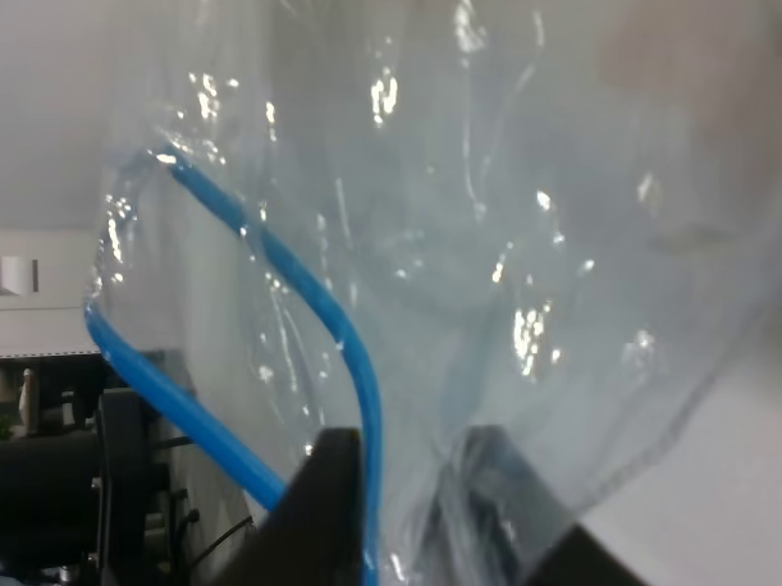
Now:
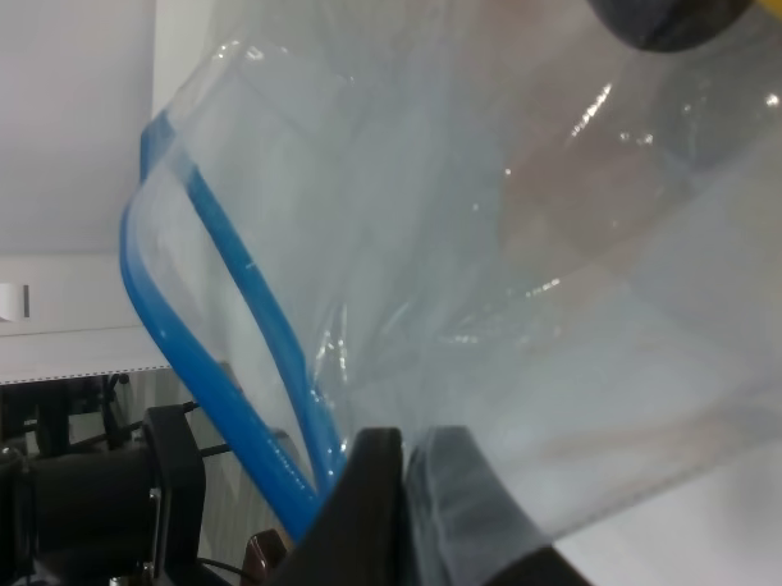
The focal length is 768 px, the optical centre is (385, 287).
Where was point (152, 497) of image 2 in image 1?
[94, 486]
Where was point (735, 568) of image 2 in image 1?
on the gripper
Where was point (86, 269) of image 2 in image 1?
[93, 246]
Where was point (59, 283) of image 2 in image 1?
[67, 259]
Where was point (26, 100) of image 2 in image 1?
[6, 71]
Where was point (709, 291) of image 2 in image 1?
[589, 299]
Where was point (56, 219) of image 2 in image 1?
[42, 194]
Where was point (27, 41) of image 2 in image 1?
[6, 10]
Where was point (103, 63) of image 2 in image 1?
[85, 34]
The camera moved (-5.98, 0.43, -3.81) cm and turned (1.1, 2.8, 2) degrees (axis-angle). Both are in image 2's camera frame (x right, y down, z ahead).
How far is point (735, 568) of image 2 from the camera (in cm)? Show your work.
In image 1: it moves with the camera, so can't triangulate
Depth by eye ≈ 10.2 cm
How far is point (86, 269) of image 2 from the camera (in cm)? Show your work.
In image 1: (93, 246)
Lens distortion: small
With the camera's turn undone = (93, 246) rotated by (-1.1, -2.8, -2) degrees = (48, 271)
Shift in x = 48 − 86 = -38 px
Pixels from centre = 48 − 385 = -337 px
Depth = (focal length × move right − pixels from centre × move ahead) ÷ shift = (768 × (-5.98) − (-337) × (-3.81)) ÷ (-38) = (-4592.64 − 1283.97) ÷ (-38) = -5876.61 ÷ (-38) = 154.6 cm
